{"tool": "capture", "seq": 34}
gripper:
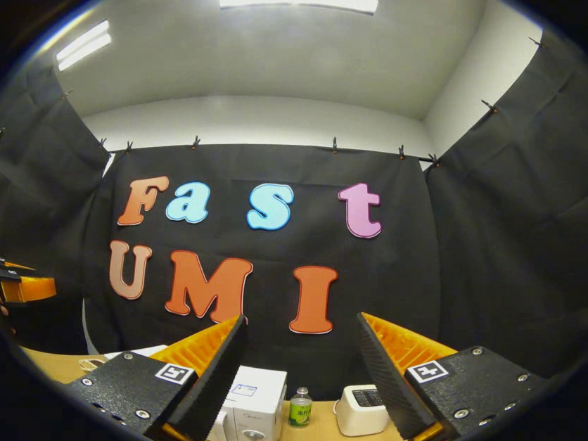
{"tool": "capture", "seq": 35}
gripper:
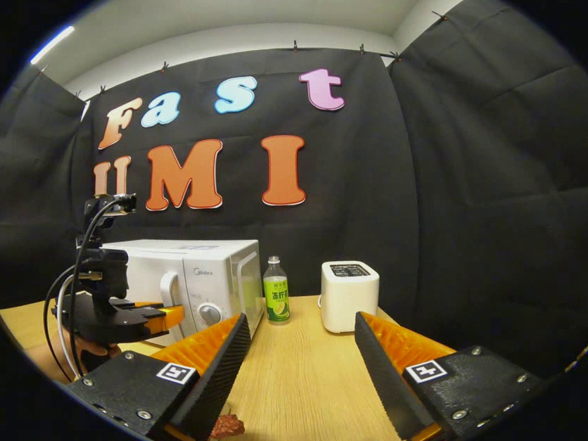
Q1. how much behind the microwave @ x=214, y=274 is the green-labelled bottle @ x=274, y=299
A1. Around 195 millimeters.

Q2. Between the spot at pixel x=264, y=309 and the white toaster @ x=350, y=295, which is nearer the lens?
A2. The white toaster @ x=350, y=295.

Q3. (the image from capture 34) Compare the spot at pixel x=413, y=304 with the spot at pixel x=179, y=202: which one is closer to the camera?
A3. The spot at pixel x=413, y=304.

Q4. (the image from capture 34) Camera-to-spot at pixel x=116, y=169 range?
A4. Around 1010 millimeters.

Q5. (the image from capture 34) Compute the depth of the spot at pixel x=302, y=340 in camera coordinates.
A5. Around 688 millimeters.

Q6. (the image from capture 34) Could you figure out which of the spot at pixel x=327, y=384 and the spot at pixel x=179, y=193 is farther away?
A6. The spot at pixel x=179, y=193.

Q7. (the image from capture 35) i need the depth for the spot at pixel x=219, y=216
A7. Around 800 millimeters.

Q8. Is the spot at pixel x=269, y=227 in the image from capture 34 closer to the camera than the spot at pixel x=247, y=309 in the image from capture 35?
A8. No.

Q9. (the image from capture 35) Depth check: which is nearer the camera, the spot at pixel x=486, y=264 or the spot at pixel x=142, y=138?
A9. The spot at pixel x=486, y=264.

